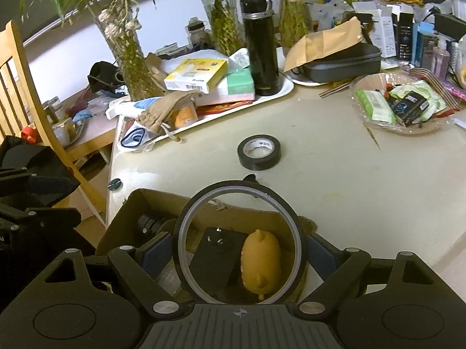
**need width of the black tape roll located at column 269, row 143
Give it in cm.**
7.0

**Ranking the box located at column 194, row 74 and the black tape roll located at column 269, row 143 by distance from the camera, which comes out farther?**
box

